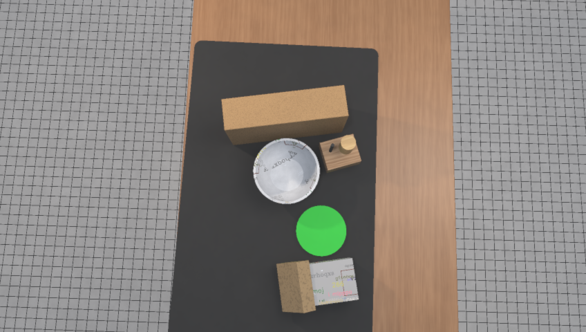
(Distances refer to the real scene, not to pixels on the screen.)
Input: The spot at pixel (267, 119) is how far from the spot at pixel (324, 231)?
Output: 10.3 inches
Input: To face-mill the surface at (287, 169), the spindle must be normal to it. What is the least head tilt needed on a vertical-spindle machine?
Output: 0 degrees
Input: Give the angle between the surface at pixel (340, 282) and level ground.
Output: 0 degrees
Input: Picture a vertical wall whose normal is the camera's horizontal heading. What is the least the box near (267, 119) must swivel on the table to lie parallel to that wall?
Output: 7 degrees
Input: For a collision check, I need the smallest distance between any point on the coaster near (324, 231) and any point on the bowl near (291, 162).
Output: 1.4 inches
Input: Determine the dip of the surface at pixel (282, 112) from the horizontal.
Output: 0 degrees
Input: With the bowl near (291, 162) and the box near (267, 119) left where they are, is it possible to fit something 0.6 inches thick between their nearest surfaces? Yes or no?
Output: no
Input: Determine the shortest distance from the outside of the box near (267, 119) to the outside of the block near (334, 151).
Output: 0.6 inches
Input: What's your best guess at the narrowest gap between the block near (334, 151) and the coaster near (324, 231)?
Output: 2.7 inches
